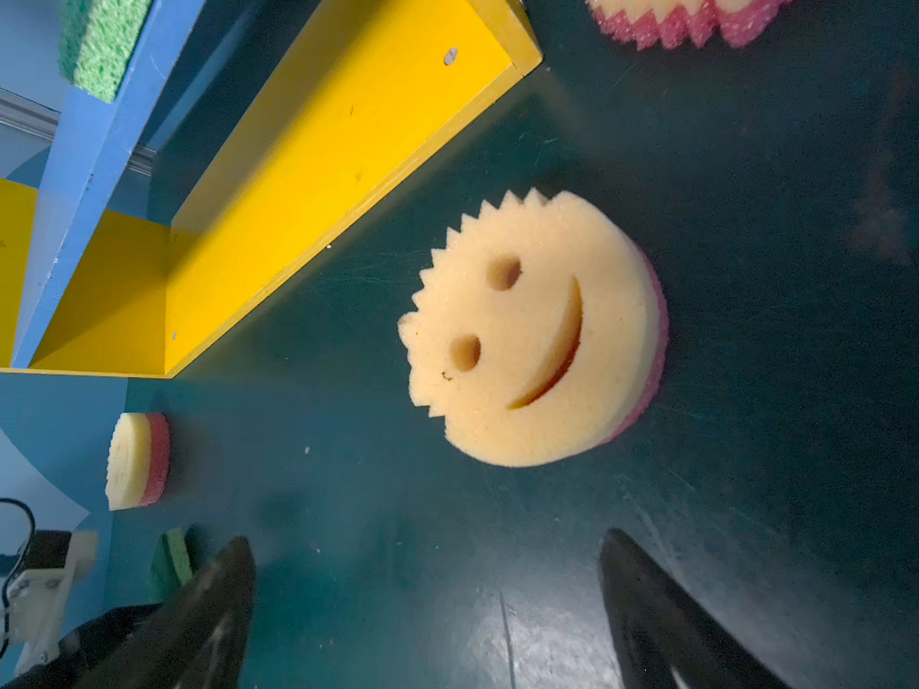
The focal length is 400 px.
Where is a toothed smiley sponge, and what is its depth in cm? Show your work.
Position in the image: (535, 334)
Edge pixels: (443, 416), (630, 241)
Size in the image = sqrt((630 - 443)^2 + (416 - 241)^2) = 256 px
Real size: about 9.3 cm
Depth = focal length * real size / size in the image = 400 * 9.3 / 256 = 14.5 cm
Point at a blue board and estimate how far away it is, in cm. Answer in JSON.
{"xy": [101, 129], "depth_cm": 20.7}
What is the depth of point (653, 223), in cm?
16.1
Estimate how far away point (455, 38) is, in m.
0.232
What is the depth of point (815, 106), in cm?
13.3
